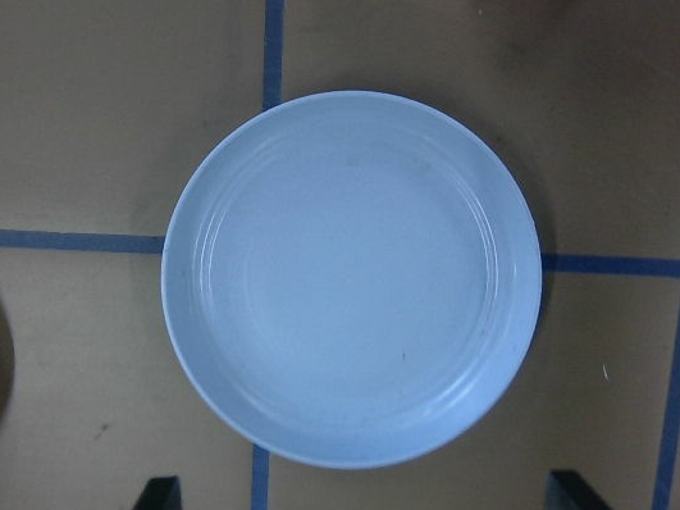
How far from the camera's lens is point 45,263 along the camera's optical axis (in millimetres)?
335

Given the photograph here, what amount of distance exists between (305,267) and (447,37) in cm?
14.6

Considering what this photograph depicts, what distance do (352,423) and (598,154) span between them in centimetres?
20.2

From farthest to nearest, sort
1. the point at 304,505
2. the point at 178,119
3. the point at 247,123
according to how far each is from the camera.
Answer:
the point at 304,505 > the point at 178,119 > the point at 247,123

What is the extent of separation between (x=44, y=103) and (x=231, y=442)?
22.1cm

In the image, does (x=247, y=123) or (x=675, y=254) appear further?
(x=675, y=254)

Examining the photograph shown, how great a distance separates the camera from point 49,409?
34.4 cm

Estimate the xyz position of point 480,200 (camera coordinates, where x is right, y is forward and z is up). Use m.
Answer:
(0.076, 0.325, 0.029)

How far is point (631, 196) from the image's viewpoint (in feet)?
1.102

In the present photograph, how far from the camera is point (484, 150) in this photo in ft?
1.032

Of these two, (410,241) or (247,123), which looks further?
(410,241)

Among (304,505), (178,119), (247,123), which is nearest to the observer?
(247,123)

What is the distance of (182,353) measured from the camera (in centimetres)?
32.3

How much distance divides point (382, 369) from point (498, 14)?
0.667 feet

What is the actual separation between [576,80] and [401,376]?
18.8 cm

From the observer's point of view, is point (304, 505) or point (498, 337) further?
point (304, 505)

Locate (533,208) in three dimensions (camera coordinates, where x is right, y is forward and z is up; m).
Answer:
(0.107, 0.337, 0.026)

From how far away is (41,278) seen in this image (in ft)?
1.102

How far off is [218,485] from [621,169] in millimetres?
293

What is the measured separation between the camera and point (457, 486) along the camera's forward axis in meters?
0.353

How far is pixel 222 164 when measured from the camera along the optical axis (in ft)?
1.031

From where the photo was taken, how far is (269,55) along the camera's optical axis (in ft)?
1.069

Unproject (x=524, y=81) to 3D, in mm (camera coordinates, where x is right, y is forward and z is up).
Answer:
(99, 329, 94)
